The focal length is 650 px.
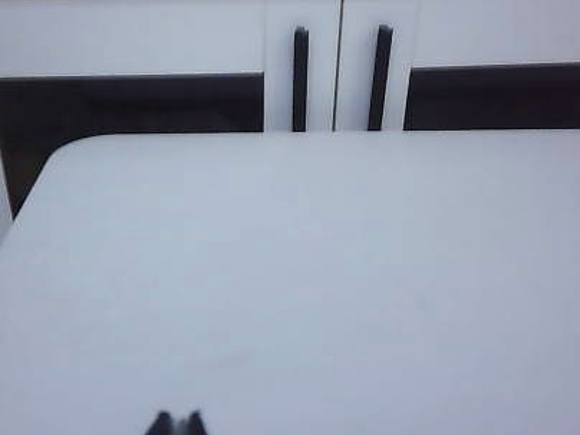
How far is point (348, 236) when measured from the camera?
0.45 metres

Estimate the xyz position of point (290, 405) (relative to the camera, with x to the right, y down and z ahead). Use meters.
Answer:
(0.000, 0.090, 0.320)

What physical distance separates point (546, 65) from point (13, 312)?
52.6cm

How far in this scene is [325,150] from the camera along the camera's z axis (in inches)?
22.27

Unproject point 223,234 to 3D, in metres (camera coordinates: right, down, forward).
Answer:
(-0.046, 0.012, 0.445)

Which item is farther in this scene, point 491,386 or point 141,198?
point 141,198

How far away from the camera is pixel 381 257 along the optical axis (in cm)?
42.8

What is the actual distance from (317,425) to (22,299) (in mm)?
190

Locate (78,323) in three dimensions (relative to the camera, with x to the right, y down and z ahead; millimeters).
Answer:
(-118, 60, 362)

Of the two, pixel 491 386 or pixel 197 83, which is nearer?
pixel 491 386

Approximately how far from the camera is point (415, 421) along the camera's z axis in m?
0.32

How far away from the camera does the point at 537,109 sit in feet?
2.18

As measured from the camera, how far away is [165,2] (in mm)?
561

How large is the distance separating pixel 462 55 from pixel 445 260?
27.4 centimetres

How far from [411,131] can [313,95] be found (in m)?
0.11

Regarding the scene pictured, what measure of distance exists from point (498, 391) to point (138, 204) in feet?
0.90

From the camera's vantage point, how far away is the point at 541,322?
0.38m

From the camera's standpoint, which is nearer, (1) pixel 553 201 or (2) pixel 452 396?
(2) pixel 452 396

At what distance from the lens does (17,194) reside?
643 millimetres

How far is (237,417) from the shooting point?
1.024 feet

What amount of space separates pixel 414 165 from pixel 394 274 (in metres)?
0.16
